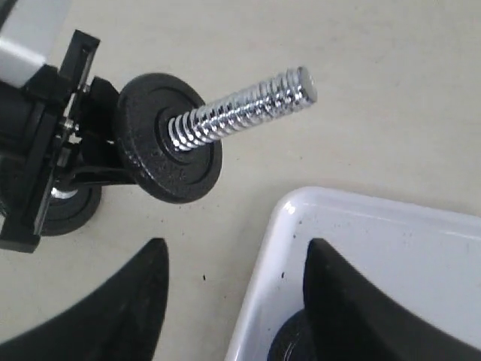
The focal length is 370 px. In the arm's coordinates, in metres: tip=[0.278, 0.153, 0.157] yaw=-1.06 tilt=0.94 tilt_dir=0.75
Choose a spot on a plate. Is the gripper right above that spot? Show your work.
Plate: pixel (288, 341)
Where the gripper would land: (301, 328)
Offset right in the picture ≈ -0.009 m
Offset up in the picture ≈ -0.008 m
Picture right, in the arm's axes = (cos(yaw), sin(yaw)) = (cos(-1.06), sin(-1.06)) = (0.489, -0.872)
Picture up, in the arm's axes = (-sin(yaw), cos(yaw)) = (0.872, 0.489)
Move = offset right * picture right + offset up * picture up = -0.009 * (0.489, -0.872) + (-0.008) * (0.872, 0.489) = (-0.011, 0.004) m
Goal = tip + move = (0.278, 0.153) + (-0.011, 0.004) = (0.267, 0.157) m
Distance to move = sqrt((-0.011)^2 + 0.004^2) = 0.012 m
Lined up (within 0.02 m)? 0.012 < 0.02, so yes
